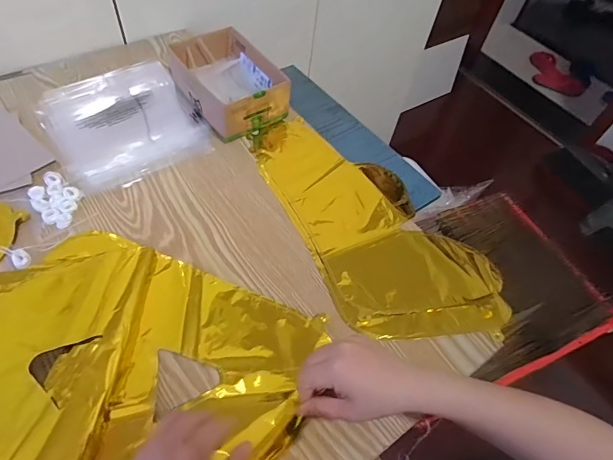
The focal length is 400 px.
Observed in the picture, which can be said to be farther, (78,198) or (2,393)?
(78,198)

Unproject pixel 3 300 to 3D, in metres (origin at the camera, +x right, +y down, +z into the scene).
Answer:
(-0.342, 0.079, 0.431)

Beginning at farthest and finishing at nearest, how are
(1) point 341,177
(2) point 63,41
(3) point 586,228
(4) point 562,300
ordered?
(3) point 586,228 > (4) point 562,300 > (2) point 63,41 > (1) point 341,177

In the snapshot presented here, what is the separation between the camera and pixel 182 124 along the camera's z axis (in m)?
0.65

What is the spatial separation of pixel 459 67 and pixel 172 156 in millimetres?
1992

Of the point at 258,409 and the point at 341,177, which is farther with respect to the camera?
the point at 341,177

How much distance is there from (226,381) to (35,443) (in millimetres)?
174

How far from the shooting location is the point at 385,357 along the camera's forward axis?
371 millimetres

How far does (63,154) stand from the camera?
573mm

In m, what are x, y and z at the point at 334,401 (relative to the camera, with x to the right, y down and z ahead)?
(0.025, 0.159, 0.365)

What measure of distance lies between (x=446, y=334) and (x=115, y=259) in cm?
40.9

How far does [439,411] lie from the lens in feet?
1.18

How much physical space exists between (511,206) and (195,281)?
2.615ft

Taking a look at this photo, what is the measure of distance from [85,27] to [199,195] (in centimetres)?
43.7

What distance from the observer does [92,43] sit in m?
0.74

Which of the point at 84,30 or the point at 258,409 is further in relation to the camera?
the point at 84,30

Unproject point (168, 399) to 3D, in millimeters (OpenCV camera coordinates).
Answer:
(-142, 174, 398)

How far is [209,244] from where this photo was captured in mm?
515

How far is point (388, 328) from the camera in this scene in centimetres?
47.4

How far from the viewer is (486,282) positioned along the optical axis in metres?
0.53

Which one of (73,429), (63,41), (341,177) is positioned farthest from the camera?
(63,41)

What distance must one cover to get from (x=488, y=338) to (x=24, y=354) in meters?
0.51

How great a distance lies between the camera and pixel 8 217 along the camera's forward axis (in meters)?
0.49
